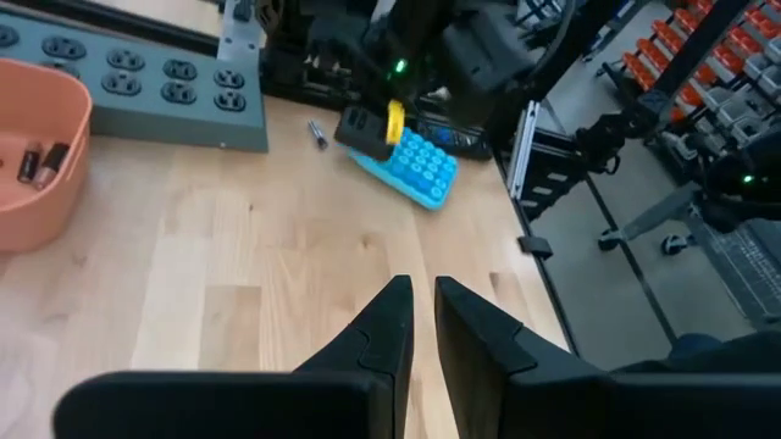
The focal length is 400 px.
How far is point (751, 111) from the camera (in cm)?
287.6
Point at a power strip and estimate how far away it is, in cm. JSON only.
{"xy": [175, 96], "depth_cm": 41.3}
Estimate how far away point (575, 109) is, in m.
3.15
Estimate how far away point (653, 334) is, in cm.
192.9
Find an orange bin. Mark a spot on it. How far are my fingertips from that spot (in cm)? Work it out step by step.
Where the fingertips would meet: pixel (430, 292), depth ≈ 11.0 cm
Orange bin: pixel (46, 101), depth ≈ 33.8 cm
Ahead = object depth - fingertip depth = 33.8 - 11.0 = 22.8 cm
Right of the fingertips ≈ -30.9 cm
Down from the fingertips ≈ -12.4 cm
Straight-line distance = √(ahead² + right² + down²) = √(22.8² + (-30.9)² + (-12.4)²) = 40.4 cm
